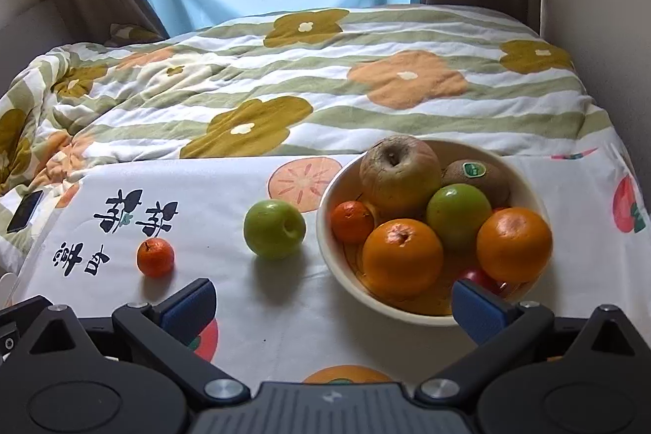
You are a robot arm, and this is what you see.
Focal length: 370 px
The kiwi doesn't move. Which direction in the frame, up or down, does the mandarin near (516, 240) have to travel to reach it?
up
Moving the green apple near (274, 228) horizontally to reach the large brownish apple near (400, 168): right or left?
right
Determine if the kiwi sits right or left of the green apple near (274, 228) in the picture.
right
